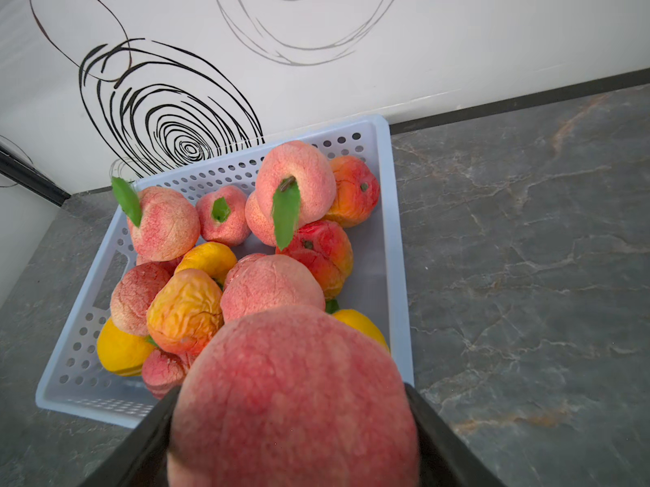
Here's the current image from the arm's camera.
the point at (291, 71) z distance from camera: 35 centimeters
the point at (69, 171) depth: 54 centimeters
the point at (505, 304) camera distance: 24 centimeters
